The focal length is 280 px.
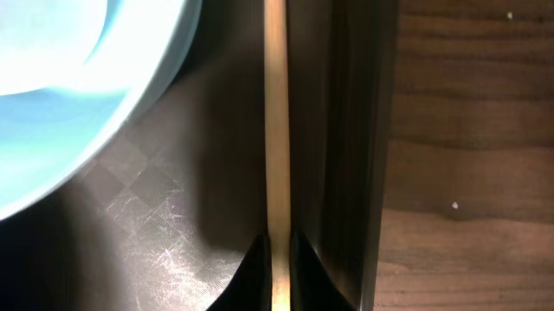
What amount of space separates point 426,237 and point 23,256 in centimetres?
14.2

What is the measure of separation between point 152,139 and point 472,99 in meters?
0.106

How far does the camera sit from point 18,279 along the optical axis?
3.87 inches

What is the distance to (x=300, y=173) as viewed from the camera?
0.095 meters

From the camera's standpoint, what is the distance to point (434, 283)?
10.5 centimetres

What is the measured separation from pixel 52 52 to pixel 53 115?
19 millimetres

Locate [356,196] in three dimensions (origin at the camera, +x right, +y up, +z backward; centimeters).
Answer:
(2.8, -1.5, -9.7)

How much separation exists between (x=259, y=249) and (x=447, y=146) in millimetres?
72

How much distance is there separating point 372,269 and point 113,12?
4.79 inches

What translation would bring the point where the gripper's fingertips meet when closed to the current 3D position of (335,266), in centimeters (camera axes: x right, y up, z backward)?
(2.2, -0.6, -0.7)

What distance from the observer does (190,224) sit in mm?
96

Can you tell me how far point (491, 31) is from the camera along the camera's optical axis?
3.50 inches

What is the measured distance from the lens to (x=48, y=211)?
0.308 ft

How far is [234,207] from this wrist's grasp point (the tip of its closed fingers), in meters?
0.021

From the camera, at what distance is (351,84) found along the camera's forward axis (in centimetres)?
9.1

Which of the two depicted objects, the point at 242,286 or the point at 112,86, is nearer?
the point at 242,286

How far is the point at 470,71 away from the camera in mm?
91

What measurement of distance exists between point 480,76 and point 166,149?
0.346 feet

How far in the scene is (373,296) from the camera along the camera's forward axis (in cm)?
10.4

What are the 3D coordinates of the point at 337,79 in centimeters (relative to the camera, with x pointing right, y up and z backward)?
(2.0, 2.4, -9.0)

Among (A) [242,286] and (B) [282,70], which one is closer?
(A) [242,286]

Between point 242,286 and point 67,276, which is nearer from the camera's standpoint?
point 242,286

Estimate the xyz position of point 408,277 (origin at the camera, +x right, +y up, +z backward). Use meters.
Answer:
(0.050, -0.046, -0.104)

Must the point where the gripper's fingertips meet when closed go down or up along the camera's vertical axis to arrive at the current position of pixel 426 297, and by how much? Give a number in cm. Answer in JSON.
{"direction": "down", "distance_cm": 2.0}

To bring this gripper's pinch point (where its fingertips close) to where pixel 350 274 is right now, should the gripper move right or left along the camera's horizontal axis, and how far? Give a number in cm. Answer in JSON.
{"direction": "right", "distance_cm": 2.8}
